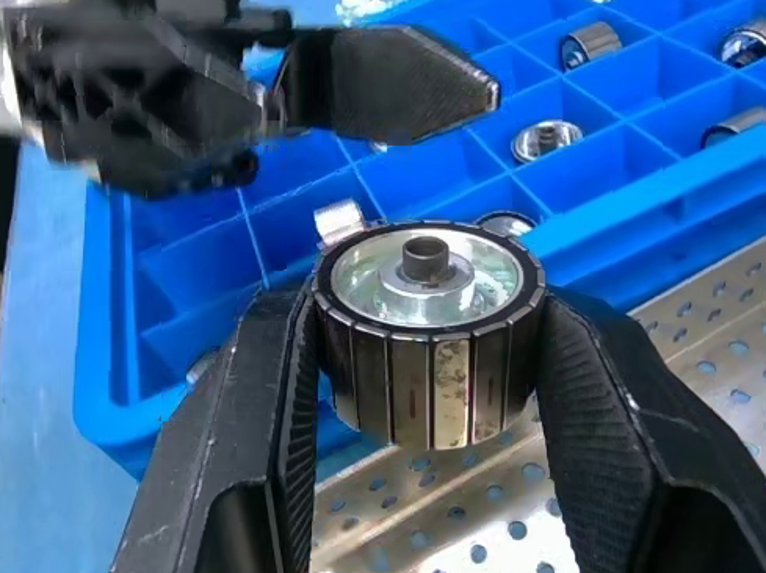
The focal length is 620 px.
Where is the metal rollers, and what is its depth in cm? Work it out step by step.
Position in the image: (428, 335)
Opposite edges: (320, 337), (534, 337)
Span in pixels = 534 − 320 = 214 px
Real span ≈ 3.0 cm
Distance from the camera = focal length × real span ÷ span in pixels = 620 × 3.0 ÷ 214 = 8.7 cm
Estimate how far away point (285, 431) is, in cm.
6.3
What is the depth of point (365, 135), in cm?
14.2
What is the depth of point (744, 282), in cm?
20.0
